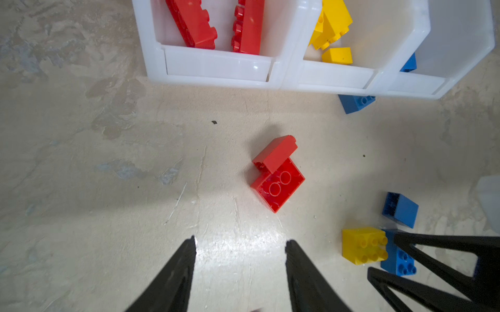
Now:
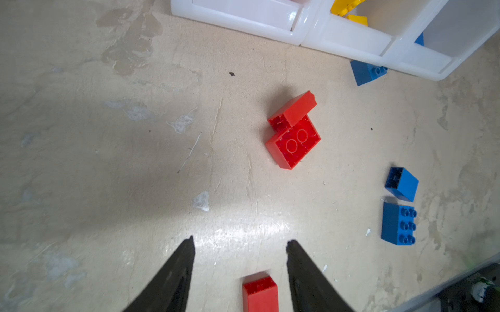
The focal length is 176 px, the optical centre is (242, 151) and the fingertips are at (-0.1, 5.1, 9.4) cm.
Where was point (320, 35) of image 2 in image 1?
[296, 81]
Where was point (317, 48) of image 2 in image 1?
[296, 90]
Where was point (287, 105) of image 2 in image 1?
[269, 148]
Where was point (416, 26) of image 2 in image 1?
[398, 57]
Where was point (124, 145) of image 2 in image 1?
[115, 203]
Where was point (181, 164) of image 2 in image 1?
[169, 215]
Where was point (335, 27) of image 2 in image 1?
[311, 71]
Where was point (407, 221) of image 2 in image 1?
[406, 250]
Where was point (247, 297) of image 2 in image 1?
out of view
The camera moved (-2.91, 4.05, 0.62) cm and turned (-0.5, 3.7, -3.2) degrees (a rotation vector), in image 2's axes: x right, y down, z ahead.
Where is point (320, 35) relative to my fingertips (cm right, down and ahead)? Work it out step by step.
Match in image 1: (296, 81)
Lens distortion: small
Corrected for the turn = (296, 81) rotated by (0.5, -3.7, 3.2) degrees = (288, 83)
Shift in y = 83 - 35 = 48 px
Pixels from centre = 83 - 151 = -68 px
Depth = (focal length × move down - pixels from centre × move ahead) / shift = (176 × 4.05 - (-68) × 0.62) / 48 = (712.8 - (-42.16)) / 48 = 754.96 / 48 = 15.7 cm
Right of the camera ≈ 7.0 cm
Down from the camera ≈ -9.7 cm
Offset = (right, down, depth) - fingertips = (7.0, -9.7, 15.7) - (-0.1, 5.1, 9.4) = (7.1, -14.8, 6.3) cm
Between the fingers? no
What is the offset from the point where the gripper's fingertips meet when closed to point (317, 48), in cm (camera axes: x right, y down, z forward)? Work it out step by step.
Match in image 1: (296, 90)
Lens distortion: small
Corrected for the turn = (296, 90) rotated by (0.5, -3.7, 3.2) degrees = (287, 92)
Shift in y = 92 - 48 = 44 px
Pixels from centre = 92 - 151 = -59 px
Depth = (focal length × move down - pixels from centre × move ahead) / shift = (176 × 4.05 - (-59) × 0.62) / 44 = (712.8 - (-36.58)) / 44 = 749.38 / 44 = 17.0 cm
Right of the camera ≈ 7.3 cm
Down from the camera ≈ -9.4 cm
Offset = (right, down, depth) - fingertips = (7.3, -9.4, 17.0) - (-0.1, 5.1, 9.4) = (7.4, -14.5, 7.6) cm
Between the fingers? no
